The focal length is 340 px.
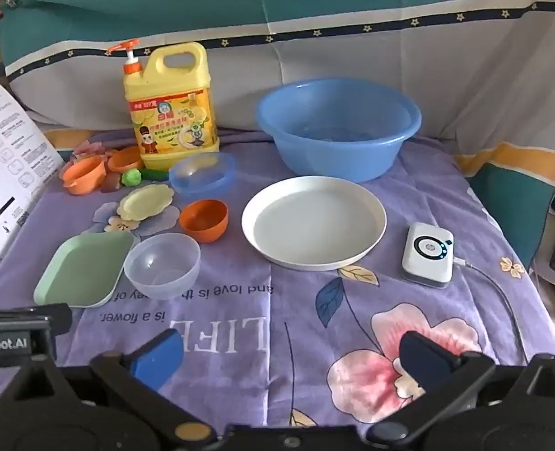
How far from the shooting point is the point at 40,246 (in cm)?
46.9

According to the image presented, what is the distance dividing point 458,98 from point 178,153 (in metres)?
0.558

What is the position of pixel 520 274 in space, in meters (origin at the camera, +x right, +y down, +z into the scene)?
(0.322, 0.058, 0.354)

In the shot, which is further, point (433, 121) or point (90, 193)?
point (433, 121)

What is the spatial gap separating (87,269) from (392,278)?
405 millimetres

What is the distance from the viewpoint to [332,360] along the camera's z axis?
0.296 metres

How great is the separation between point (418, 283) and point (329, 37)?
0.473 m

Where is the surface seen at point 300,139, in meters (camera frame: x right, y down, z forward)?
(0.031, -0.119, 0.455)

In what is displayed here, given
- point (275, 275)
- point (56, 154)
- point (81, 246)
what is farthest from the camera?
point (56, 154)

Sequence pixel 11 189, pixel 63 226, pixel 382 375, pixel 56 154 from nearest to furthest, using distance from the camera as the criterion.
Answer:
1. pixel 382 375
2. pixel 63 226
3. pixel 11 189
4. pixel 56 154

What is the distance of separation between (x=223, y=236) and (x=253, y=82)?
36.7 cm

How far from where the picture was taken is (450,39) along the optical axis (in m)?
0.503

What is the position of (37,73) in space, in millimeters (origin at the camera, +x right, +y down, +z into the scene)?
(-596, -388, 608)

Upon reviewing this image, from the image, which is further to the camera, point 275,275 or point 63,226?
point 63,226

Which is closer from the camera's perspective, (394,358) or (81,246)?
(394,358)

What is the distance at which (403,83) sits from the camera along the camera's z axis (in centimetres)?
59.4

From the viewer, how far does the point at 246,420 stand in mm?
254

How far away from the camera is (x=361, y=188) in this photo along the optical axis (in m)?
0.481

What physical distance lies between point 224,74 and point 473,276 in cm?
58.2

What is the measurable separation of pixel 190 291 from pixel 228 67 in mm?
473

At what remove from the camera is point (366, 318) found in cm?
32.8

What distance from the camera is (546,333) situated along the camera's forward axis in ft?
0.923

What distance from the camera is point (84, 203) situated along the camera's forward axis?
1.817ft
